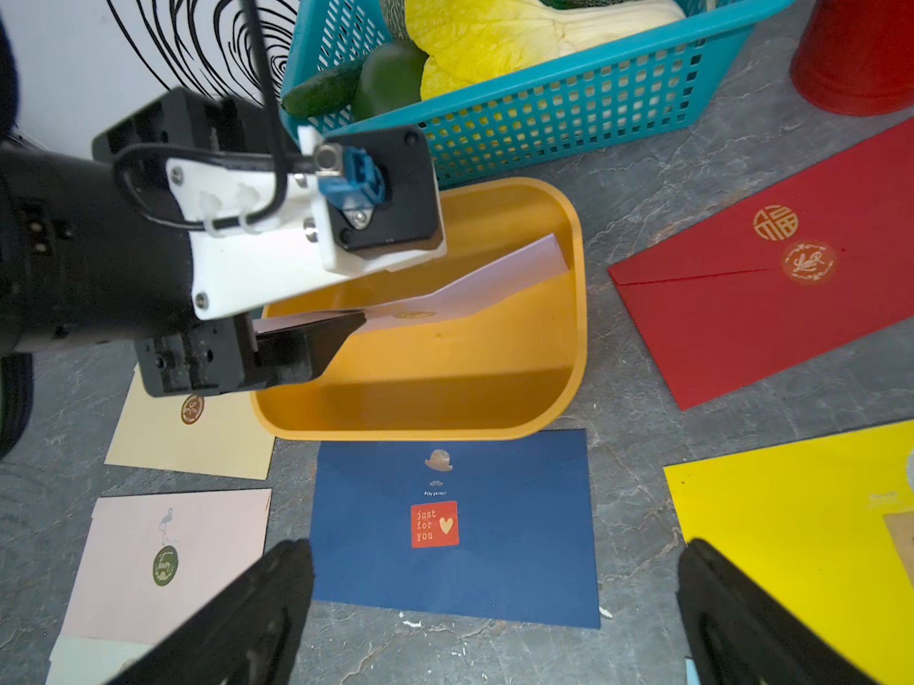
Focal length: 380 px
Left or right: which way does the red square sticker travel to reach the teal basket near (631,89) in this shot? right
Would you say the red square sticker is wider than 1cm? Return a boolean. true
Could you work out how the paper near (513,569) must move to reach the red square sticker near (433,517), in terms of the camera's left/right, up/down and forward/back? I need it in centimetres. left: 5.7cm; up: 2.1cm; forward: 2.6cm
